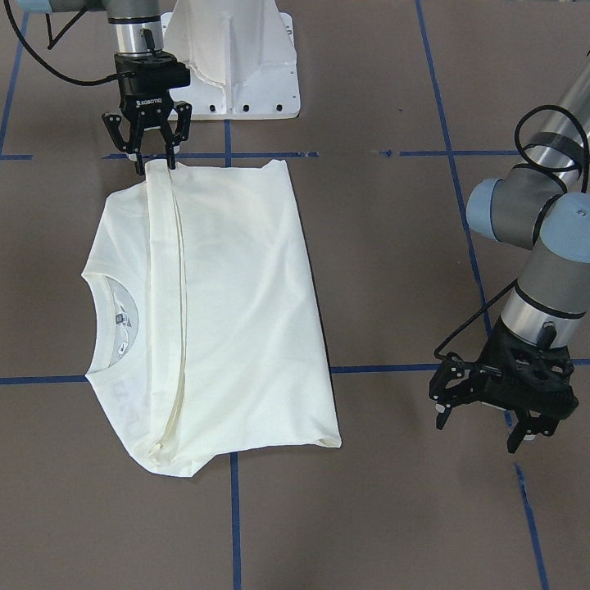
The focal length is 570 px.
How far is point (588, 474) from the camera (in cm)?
79.4
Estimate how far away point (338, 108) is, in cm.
105.9
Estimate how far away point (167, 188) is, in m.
0.932
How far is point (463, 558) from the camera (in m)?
0.745
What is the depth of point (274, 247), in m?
0.910
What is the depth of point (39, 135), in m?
1.002
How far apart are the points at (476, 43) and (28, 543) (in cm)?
117.7
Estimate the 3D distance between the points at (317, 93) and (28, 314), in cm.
64.9
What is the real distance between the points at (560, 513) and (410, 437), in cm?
21.9
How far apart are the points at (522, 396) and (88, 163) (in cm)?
77.6
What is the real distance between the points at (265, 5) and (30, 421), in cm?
75.7
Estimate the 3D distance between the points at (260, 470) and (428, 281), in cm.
40.1
